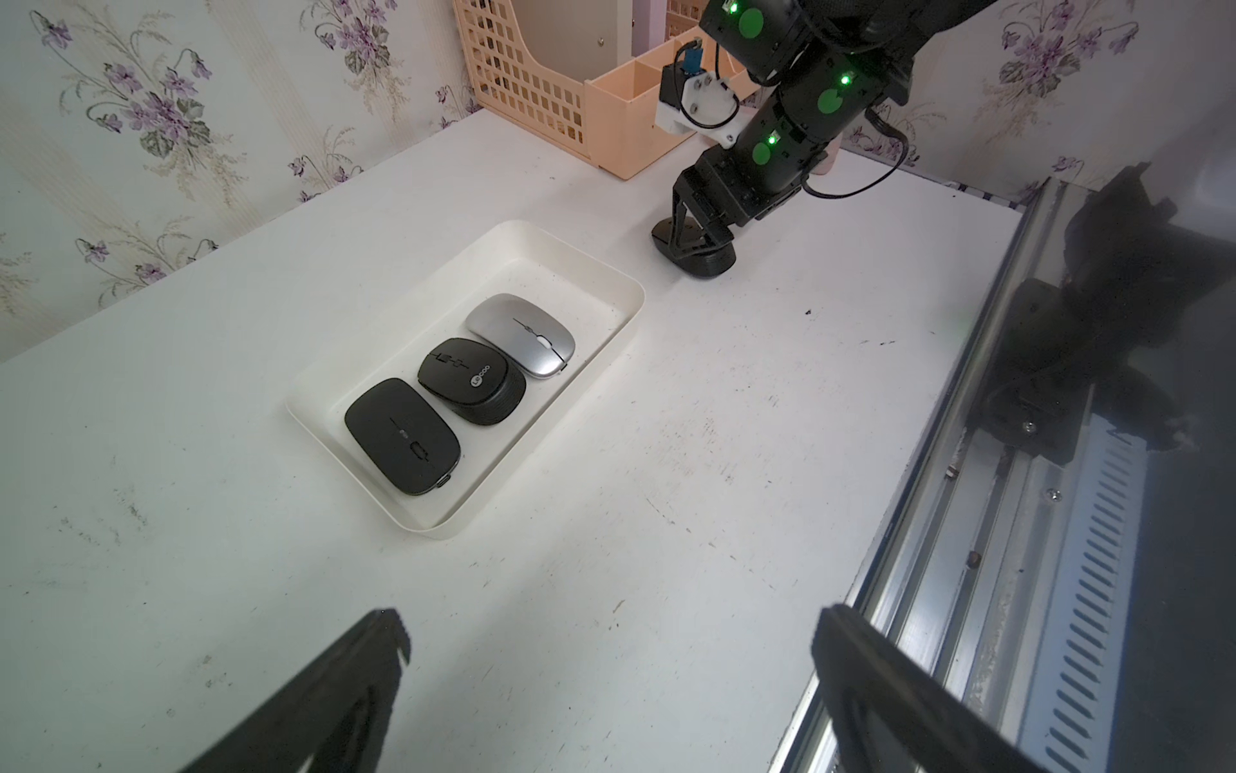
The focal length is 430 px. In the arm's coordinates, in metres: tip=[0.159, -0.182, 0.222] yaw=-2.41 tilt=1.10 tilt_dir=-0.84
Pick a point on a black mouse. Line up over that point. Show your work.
Black mouse: at (396, 425)
Spot straight below the gripper: (615, 686)
Error right in the image ≈ -0.173 m
Error up in the image ≈ 0.162 m
Image right, in the arm's axes = (cos(yaw), sin(yaw)) = (cos(-2.41), sin(-2.41)) = (-0.744, -0.668)
Image up, in the arm's axes = (-sin(yaw), cos(yaw)) = (0.668, -0.744)
Move = error right · image right + error up · image up = -0.173 · (-0.744, -0.668) + 0.162 · (0.668, -0.744) = (0.237, -0.005) m
Target = tip + move = (0.159, -0.182) + (0.237, -0.005) = (0.396, -0.187) m
Distance to move = √(0.237² + (-0.005)²) = 0.237 m
Lined up to begin with (within 0.02 m)? 0.237 ≥ 0.02, so no
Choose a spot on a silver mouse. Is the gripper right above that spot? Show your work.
Silver mouse: at (512, 323)
Spot straight below the gripper: (615, 686)
Error right in the image ≈ -0.099 m
Error up in the image ≈ 0.280 m
Image right, in the arm's axes = (cos(yaw), sin(yaw)) = (cos(-2.41), sin(-2.41)) = (-0.744, -0.668)
Image up, in the arm's axes = (-sin(yaw), cos(yaw)) = (0.668, -0.744)
Move = error right · image right + error up · image up = -0.099 · (-0.744, -0.668) + 0.280 · (0.668, -0.744) = (0.261, -0.142) m
Target = tip + move = (0.159, -0.182) + (0.261, -0.142) = (0.420, -0.324) m
Distance to move = √(0.261² + (-0.142)²) = 0.297 m
Lined up (within 0.02 m)? 0.297 ≥ 0.02, so no
